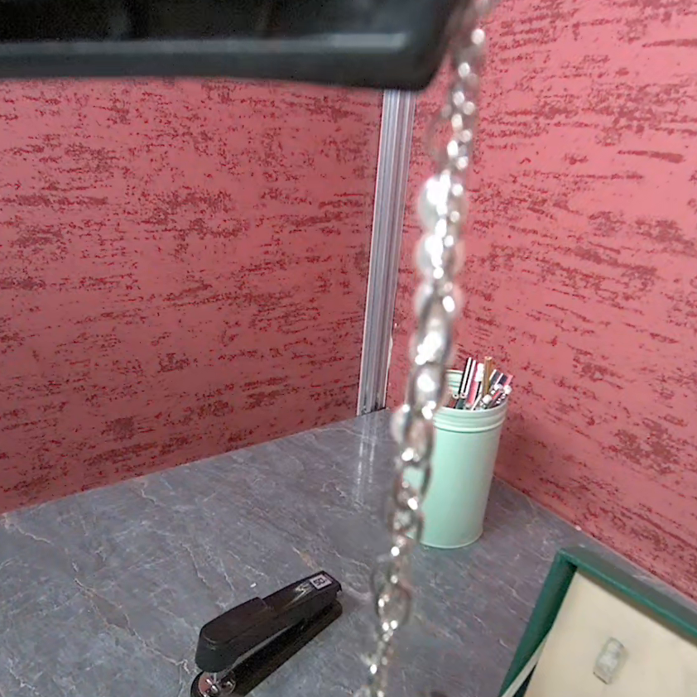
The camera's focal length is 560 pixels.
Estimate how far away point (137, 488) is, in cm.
68.2
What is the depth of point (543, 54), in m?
0.61
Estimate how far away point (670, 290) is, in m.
0.55
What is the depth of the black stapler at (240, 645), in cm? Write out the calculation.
Real size ≈ 14.4 cm
Endpoints: (190, 687), (328, 574)
Size in pixels = √((328 − 190)² + (687 − 574)²) = 178 px
Depth = focal length × real size ÷ size in pixels = 560 × 14.4 ÷ 178 = 45.3 cm
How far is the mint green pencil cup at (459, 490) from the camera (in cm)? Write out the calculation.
Real size ≈ 15.0 cm
Endpoints: (450, 547), (472, 411)
Size in pixels = √((472 − 450)² + (547 − 411)²) = 138 px
Depth = focal length × real size ÷ size in pixels = 560 × 15.0 ÷ 138 = 60.9 cm
